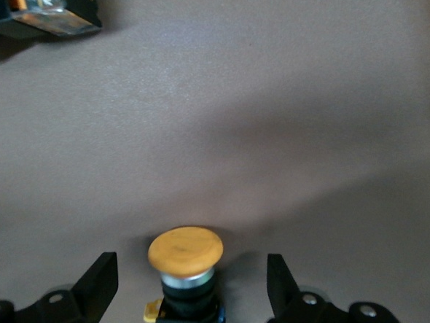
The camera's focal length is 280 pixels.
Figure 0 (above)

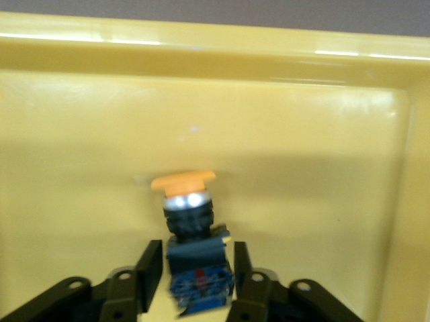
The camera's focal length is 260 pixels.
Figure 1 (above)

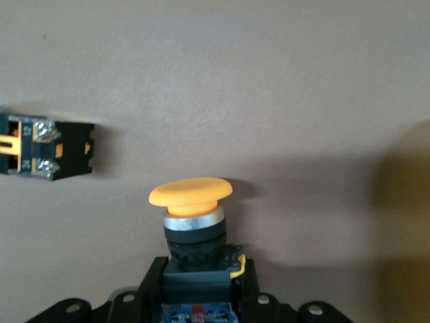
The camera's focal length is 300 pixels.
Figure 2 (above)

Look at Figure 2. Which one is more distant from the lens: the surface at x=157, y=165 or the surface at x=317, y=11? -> The surface at x=157, y=165 is further.
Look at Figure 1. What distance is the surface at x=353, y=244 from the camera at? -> Somewhere near 191 millimeters.
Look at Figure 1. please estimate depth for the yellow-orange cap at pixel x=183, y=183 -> It's 157 millimeters away.
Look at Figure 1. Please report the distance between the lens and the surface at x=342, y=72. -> 151 millimeters.
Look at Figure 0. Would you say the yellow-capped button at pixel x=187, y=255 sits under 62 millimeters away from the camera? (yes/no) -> No.
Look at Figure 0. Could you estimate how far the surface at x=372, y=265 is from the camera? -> Close to 158 millimeters.
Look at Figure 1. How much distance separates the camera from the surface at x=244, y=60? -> I'd say 145 millimeters.
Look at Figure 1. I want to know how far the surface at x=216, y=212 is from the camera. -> Somewhere near 181 millimeters.
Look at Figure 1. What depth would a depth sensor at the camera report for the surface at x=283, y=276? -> Around 192 millimeters.
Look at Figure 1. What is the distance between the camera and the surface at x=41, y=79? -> 161 millimeters, roughly.
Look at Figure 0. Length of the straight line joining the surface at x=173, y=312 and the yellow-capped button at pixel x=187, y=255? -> 34 millimeters
